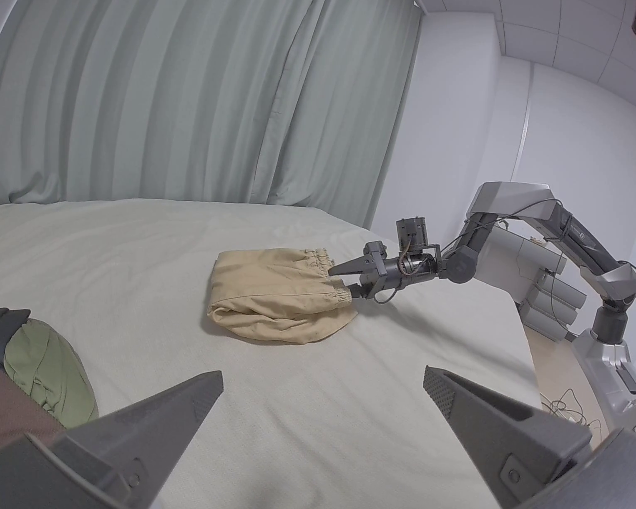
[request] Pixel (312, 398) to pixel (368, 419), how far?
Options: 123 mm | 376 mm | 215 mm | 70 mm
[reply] 70 mm
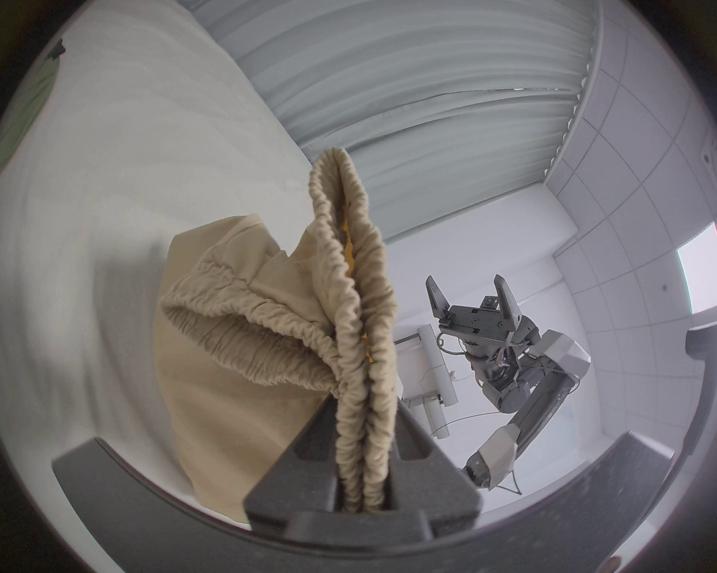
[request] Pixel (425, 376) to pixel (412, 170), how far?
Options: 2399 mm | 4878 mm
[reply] 2399 mm
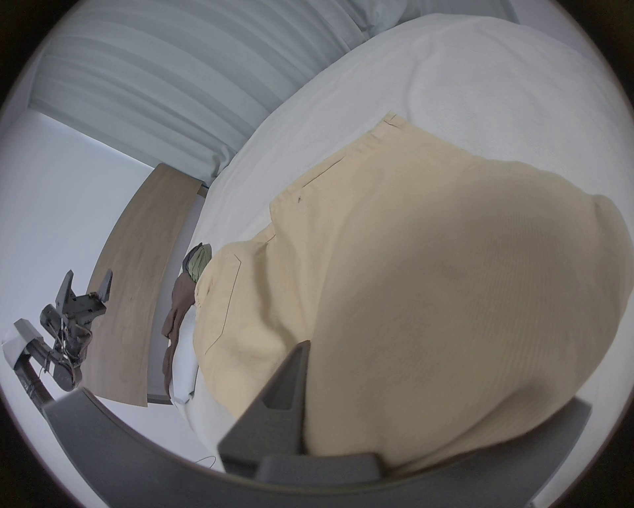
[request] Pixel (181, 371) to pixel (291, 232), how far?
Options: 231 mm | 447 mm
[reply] 447 mm
